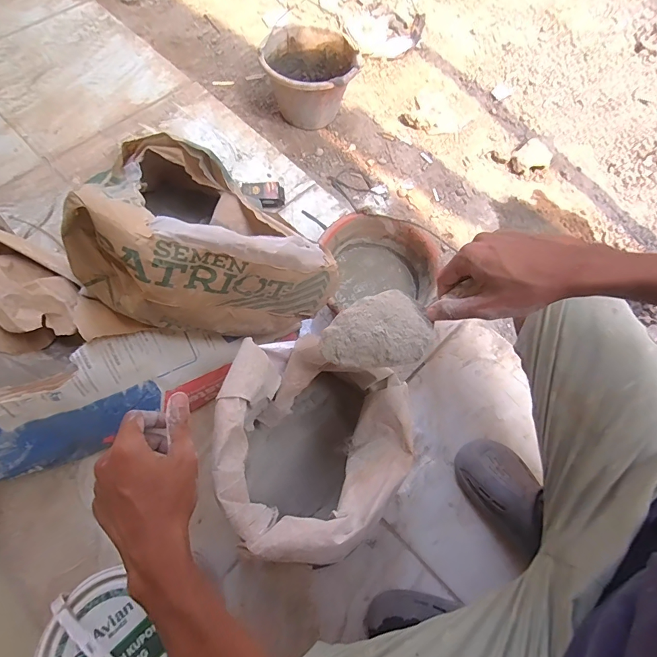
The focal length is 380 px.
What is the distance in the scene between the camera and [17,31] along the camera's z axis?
122.5 cm

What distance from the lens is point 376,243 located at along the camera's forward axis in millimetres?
816

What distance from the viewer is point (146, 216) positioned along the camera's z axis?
1.540ft

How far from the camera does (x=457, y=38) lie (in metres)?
1.39

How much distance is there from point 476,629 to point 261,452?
0.37 meters

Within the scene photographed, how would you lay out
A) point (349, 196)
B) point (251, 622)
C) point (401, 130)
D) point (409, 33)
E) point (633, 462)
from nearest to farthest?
point (633, 462)
point (251, 622)
point (349, 196)
point (401, 130)
point (409, 33)

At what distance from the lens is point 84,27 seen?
124.5 cm

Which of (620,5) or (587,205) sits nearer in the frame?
(587,205)

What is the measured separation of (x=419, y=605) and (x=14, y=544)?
2.256 feet

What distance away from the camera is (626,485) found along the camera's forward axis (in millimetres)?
448

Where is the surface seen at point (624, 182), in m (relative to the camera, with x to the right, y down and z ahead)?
(0.868, -0.430, 1.129)

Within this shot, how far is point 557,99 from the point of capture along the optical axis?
1271 millimetres

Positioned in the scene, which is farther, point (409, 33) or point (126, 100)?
point (409, 33)

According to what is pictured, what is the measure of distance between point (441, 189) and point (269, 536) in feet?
3.22

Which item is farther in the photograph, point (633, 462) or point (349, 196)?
point (349, 196)

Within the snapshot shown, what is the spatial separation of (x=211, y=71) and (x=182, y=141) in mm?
728

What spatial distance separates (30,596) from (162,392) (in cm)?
39.3

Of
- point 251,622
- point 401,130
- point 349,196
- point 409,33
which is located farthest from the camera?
point 409,33

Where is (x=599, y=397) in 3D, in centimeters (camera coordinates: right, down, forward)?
(33.5, 8.6, 47.7)

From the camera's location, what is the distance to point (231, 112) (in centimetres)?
110.0

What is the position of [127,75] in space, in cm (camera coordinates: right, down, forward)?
(-60.2, -75.9, 115.1)

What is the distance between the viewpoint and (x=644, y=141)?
1.20 m

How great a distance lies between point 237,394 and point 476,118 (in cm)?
119.1
